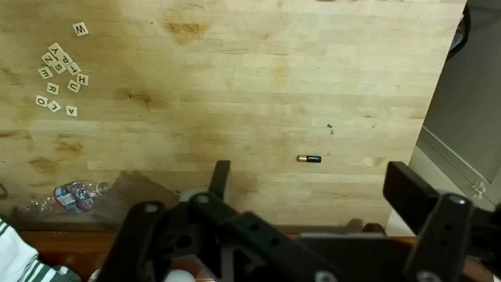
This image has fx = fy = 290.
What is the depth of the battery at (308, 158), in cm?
62.6
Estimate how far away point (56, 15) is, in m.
0.474
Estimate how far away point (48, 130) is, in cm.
57.8
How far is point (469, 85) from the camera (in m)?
1.022
